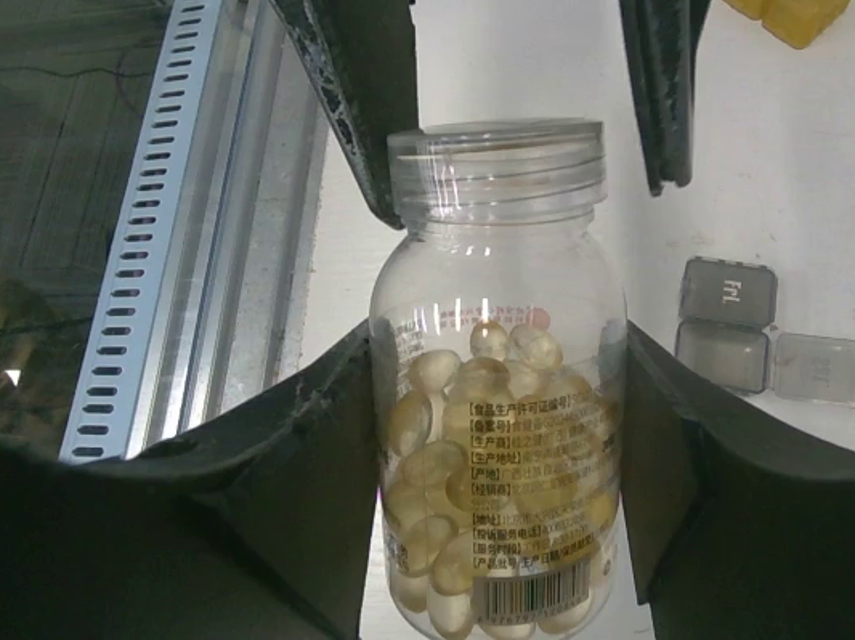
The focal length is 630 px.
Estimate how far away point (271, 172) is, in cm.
36.3
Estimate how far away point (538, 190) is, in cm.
10.2
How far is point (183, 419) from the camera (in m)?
0.320
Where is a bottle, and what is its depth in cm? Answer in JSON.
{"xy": [499, 307], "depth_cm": 10.6}
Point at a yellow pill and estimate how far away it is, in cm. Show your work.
Pixel: (411, 419)
Edge pixels: (410, 392), (410, 453)
Size in the image = 453 - 392 = 61 px
True size ≈ 1.1 cm
Distance from the camera = focal length × true size / size in the image = 630 × 1.1 / 61 = 11.4 cm
